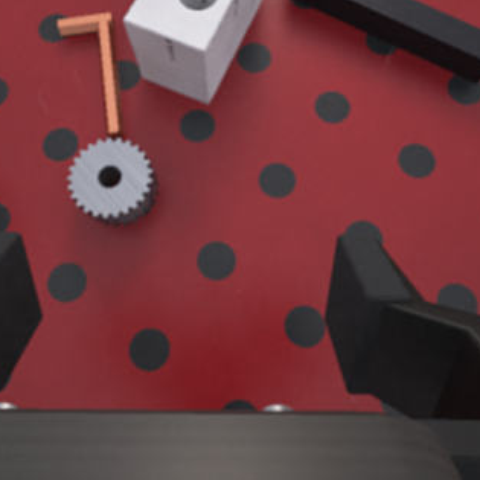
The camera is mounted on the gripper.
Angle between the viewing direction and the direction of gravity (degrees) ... 11
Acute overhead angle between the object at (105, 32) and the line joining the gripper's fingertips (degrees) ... 81
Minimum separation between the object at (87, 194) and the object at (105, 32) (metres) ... 0.007
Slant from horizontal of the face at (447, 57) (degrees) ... 90
